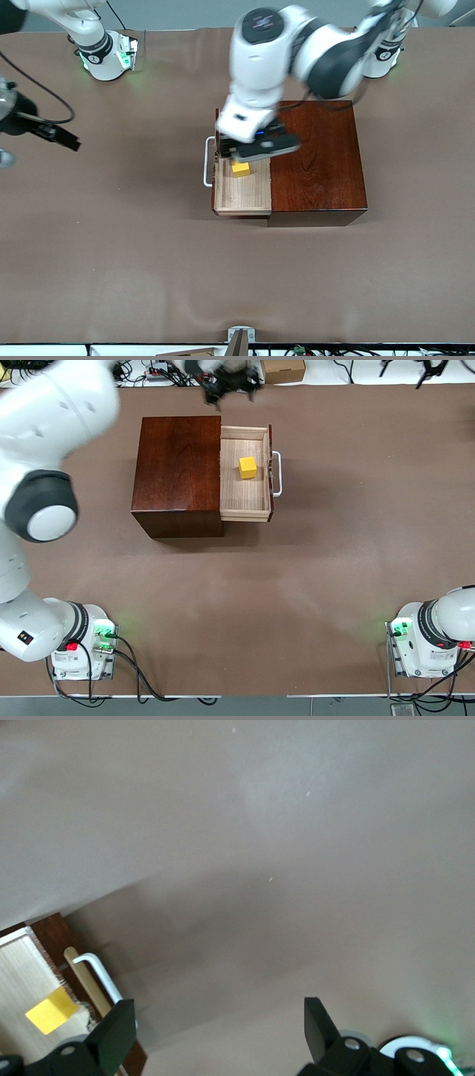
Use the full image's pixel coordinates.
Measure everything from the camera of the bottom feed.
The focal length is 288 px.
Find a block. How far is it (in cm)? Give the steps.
Pixel: (51, 1010)
Endpoints: (43, 1000), (63, 1024)
Span in the image = sqrt((63 - 43)**2 + (1024 - 1000)**2) = 31 px
Actual span ~ 5.0 cm
Distance = focal length * actual span / span in the image = 288 * 5.0 / 31 = 46.5 cm
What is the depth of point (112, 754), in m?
0.519
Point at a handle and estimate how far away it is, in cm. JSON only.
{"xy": [106, 979], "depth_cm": 47.1}
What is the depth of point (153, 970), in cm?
62.4
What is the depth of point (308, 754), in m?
0.508
